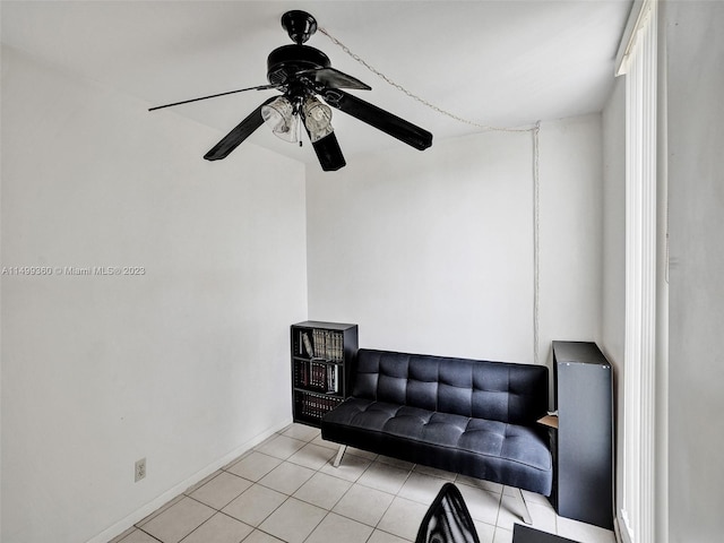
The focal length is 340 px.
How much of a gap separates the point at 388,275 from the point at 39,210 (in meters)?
2.42

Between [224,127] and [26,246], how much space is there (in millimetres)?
1475

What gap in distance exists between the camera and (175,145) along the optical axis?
7.72 feet

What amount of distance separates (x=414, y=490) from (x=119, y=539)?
180 cm

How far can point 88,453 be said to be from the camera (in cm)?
188

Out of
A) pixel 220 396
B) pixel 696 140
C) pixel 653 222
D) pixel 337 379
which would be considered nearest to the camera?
pixel 696 140

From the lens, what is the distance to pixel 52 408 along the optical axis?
1.74 metres

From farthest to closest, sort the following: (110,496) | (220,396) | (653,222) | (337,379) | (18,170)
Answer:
(337,379) → (220,396) → (110,496) → (18,170) → (653,222)

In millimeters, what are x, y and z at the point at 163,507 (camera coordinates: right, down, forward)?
(-1294, 1537, 2211)

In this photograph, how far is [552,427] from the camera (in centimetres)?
219

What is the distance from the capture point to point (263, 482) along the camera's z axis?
245 cm

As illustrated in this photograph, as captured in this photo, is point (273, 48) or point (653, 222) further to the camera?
point (273, 48)

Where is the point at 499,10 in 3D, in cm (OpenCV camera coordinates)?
(56, -107, 139)

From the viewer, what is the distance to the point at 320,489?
237 centimetres

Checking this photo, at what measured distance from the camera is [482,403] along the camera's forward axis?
2.59 m

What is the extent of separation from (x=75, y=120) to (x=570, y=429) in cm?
332

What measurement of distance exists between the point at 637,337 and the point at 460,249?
1457mm

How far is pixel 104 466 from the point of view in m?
1.95

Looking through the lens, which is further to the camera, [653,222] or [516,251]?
[516,251]

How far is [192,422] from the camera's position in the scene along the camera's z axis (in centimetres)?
247

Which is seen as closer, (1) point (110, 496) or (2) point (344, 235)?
(1) point (110, 496)

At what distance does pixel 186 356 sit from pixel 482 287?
233 centimetres

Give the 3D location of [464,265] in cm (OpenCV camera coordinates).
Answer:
(86, -5, 286)
